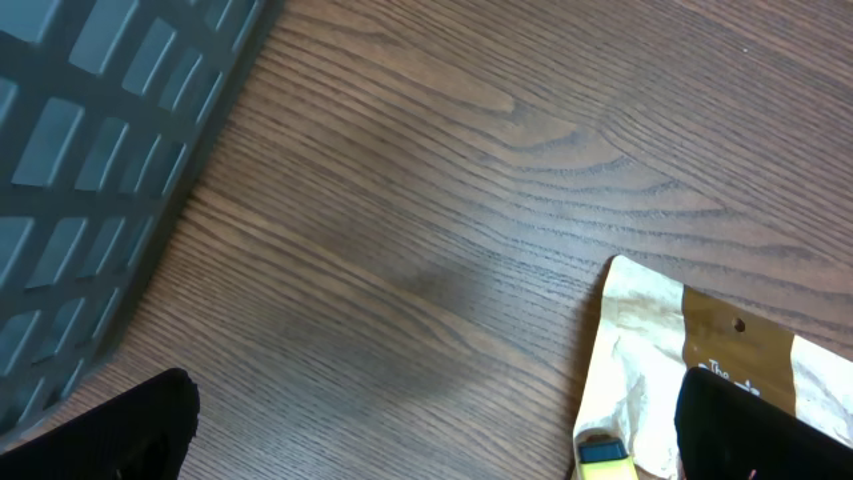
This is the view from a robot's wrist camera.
how far ahead of the gripper tips is the yellow highlighter seen at column 600, row 451 along its axis
Answer in millimeters. Return JSON.
Answer:
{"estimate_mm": 74}
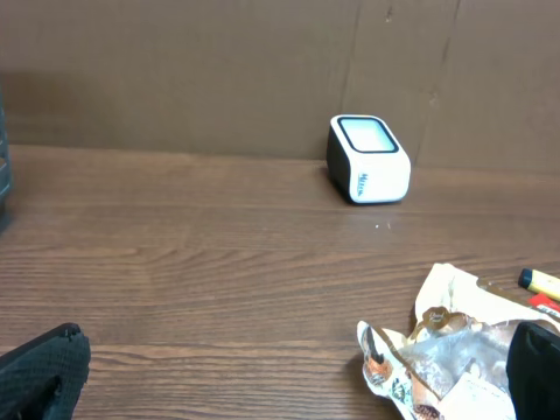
how far ahead of the gripper tips is the white barcode scanner seen at column 365, row 155 along its axis
Answer in millimeters. Return JSON.
Answer:
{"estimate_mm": 403}
